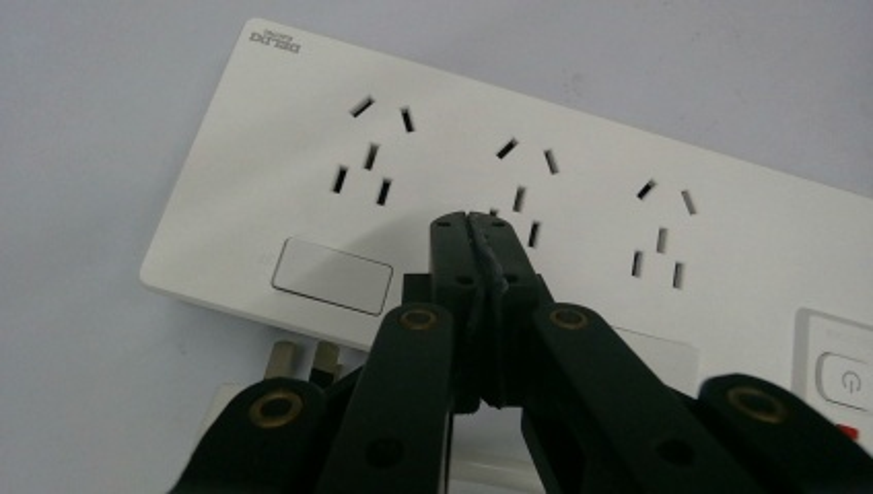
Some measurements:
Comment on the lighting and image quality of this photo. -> The lighting is dim and fairly even, and the image is slightly soft but clear enough to make out the main shapes.
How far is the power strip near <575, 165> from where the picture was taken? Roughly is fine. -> 13 cm
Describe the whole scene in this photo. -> A white power strip with several groups of socket slots lies at an angle on a pale, plain surface. A dark gripper with closed jaws reaches in from the bottom and covers part of the strip. Near the lower left, metal prongs stick out from a pale object that is partly hidden by the gripper.
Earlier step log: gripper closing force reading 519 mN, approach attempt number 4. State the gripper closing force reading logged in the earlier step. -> The logged gripper closing force reading was 519 mN.
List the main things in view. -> A white power strip, a dark gripper, metal prongs on a pale object and a pale surface are in view.
